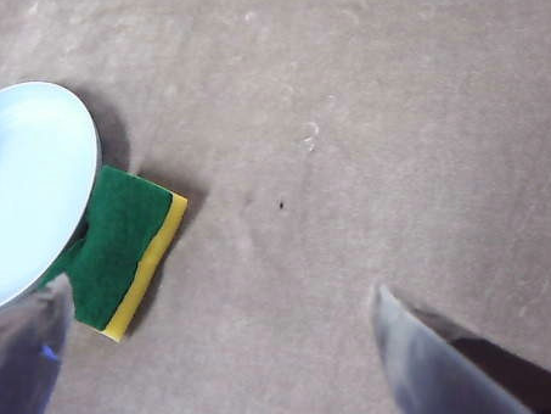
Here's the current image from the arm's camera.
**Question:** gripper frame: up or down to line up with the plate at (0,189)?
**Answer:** down

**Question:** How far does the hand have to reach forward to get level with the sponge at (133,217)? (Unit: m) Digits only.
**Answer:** 0.209

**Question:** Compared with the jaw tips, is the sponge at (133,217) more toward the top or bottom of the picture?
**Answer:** Top.

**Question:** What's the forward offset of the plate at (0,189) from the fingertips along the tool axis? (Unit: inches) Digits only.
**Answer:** 12.3

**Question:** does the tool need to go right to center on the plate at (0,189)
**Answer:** Nope.

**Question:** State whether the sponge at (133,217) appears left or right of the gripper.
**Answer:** left

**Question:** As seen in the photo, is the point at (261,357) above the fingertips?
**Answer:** Nope.

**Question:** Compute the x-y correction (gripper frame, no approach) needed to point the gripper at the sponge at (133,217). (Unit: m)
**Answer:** left 0.057; down 0.073

